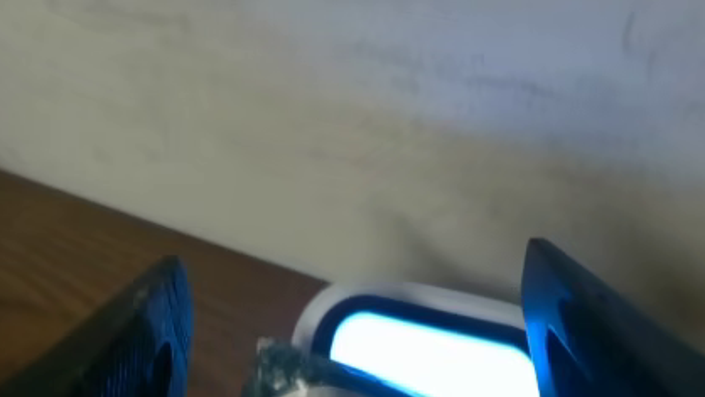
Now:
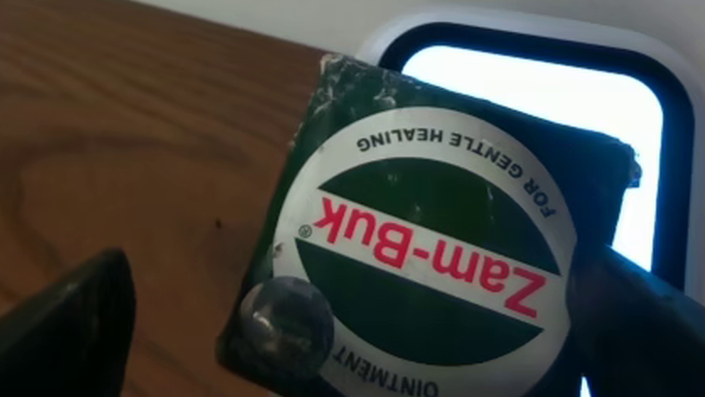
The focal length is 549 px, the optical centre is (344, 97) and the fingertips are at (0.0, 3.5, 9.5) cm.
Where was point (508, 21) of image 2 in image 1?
[421, 295]
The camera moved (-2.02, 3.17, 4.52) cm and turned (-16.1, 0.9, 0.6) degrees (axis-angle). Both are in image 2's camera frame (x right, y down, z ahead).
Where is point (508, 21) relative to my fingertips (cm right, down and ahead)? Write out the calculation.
Same point in image 1: (421, 295)
Lens distortion: small
Without the rotation = (421, 295) rotated by (16.1, -0.9, -0.6) degrees = (409, 132)
Parallax in y = 132 − 21 = 111 px
Pixels from centre = 132 − 97 = 35 px
Depth = (focal length × move down − pixels from centre × move ahead) / parallax = (549 × 3.17 − 35 × 4.52) / 111 = (1740.33 − 158.2) / 111 = 1582.13 / 111 = 14.3 cm
Right of the camera = (x − centre x) × depth / focal length = (508 − 344) × 14.3 / 549 = 4.3 cm
Down from the camera = (y − centre y) × depth / focal length = (21 − 97) × 14.3 / 549 = -2.0 cm
From the fingertips = (right, down, depth) − fingertips = (4.3, -2.0, 14.3) − (0.0, 3.5, 9.5) = (4.3, -5.5, 4.8) cm
Would closing now pinch that exact spot? no
